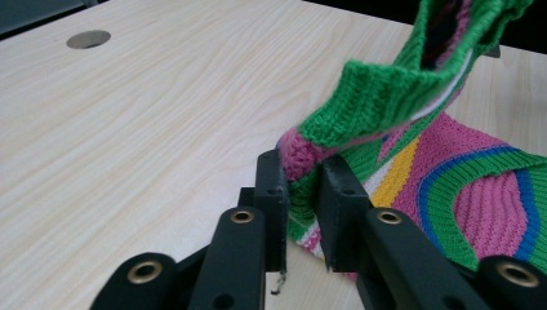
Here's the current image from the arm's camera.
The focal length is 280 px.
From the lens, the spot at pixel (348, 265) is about 3.2 inches away.
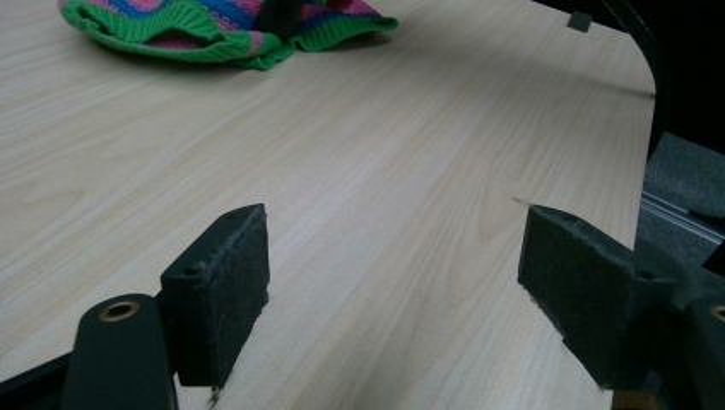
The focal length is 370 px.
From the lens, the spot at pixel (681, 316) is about 2.5 inches away.
